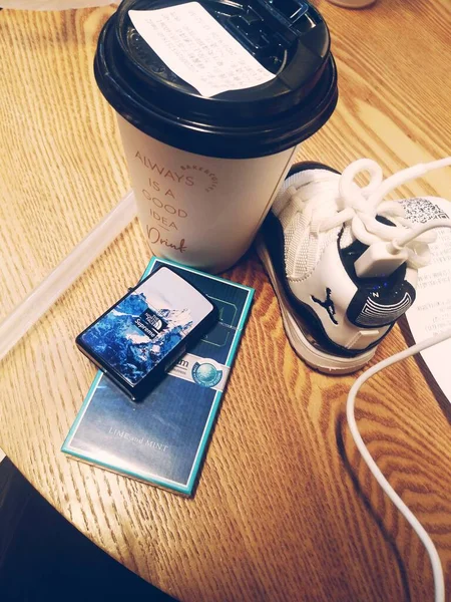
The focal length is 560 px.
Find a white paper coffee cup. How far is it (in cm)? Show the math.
Pixel: (200, 200)
Endpoints: (132, 180), (263, 218)
Apparent size = √((263 − 132)² + (218 − 180)²) = 136 px
Real size ≈ 7.0 cm
Depth = focal length × real size ÷ apparent size = 560 × 7.0 ÷ 136 = 28.8 cm
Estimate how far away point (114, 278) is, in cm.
33.4
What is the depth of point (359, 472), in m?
0.300
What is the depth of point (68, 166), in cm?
36.4
